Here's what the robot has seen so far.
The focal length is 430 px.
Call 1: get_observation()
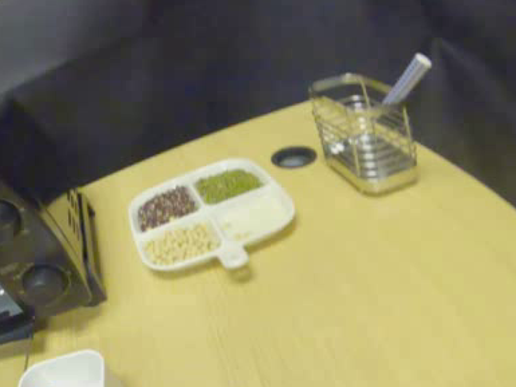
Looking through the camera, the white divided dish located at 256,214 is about 44.0 centimeters away.
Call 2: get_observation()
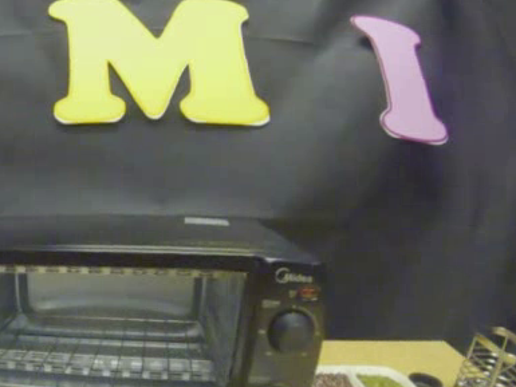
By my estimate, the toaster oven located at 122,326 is 48.8 centimeters from the camera.
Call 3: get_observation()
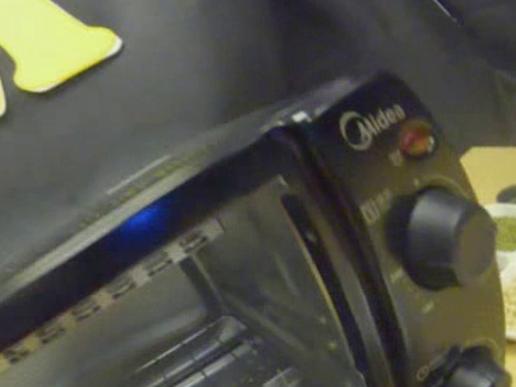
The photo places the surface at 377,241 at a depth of 13.7 centimeters.
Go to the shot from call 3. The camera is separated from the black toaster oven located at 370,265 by 13.9 centimeters.
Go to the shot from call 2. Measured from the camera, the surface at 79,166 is 65.9 centimeters away.
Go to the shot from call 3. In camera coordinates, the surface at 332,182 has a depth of 13.4 centimeters.
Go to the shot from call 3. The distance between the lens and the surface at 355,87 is 14.3 centimeters.
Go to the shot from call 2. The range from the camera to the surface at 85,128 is 66.7 centimeters.
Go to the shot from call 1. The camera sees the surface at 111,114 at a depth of 66.3 centimeters.
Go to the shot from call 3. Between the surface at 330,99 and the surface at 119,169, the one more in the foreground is the surface at 330,99.
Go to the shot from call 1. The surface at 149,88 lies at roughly 67.6 centimeters from the camera.
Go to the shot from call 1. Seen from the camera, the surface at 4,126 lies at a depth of 34.6 centimeters.
